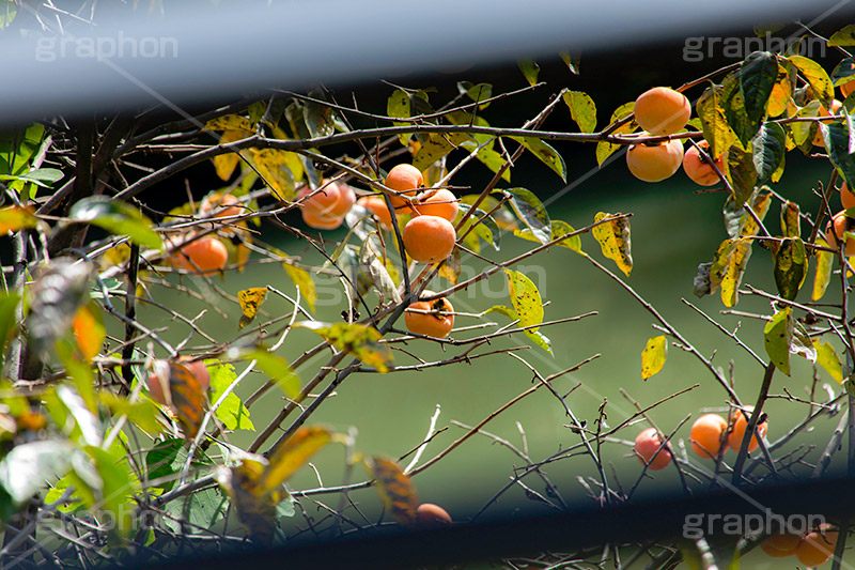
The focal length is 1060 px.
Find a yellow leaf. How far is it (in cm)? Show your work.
Position in the image: (293, 456)
Opposite edges: (259, 488), (323, 428)
Size in the image = √((323 − 259)² + (488 − 428)²) = 88 px
Real size ≈ 7.0 cm
Distance = focal length × real size / size in the image = 1060 × 7.0 / 88 = 84.3 cm
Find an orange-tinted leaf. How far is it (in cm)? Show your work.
Position in the image: (250, 499)
Opposite edges: (235, 467), (270, 544)
Size in the image = √((270 − 235)² + (544 − 467)²) = 85 px
Real size ≈ 7.2 cm
Distance = focal length × real size / size in the image = 1060 × 7.2 / 85 = 89.8 cm
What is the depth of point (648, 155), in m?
1.379
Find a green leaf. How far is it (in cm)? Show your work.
Position in the image: (355, 341)
Opposite edges: (295, 323), (391, 358)
Size in the image = √((391 − 295)² + (358 − 323)²) = 102 px
Real size ≈ 9.1 cm
Distance = focal length × real size / size in the image = 1060 × 9.1 / 102 = 94.6 cm
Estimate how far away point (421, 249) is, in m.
1.324
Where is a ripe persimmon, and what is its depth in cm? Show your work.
Position in the image: (655, 160)
Opposite edges: (627, 166), (682, 154)
Size in the image = √((682 − 627)² + (166 − 154)²) = 56 px
Real size ≈ 7.3 cm
Distance = focal length × real size / size in the image = 1060 × 7.3 / 56 = 138.2 cm
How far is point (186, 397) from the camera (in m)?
0.960
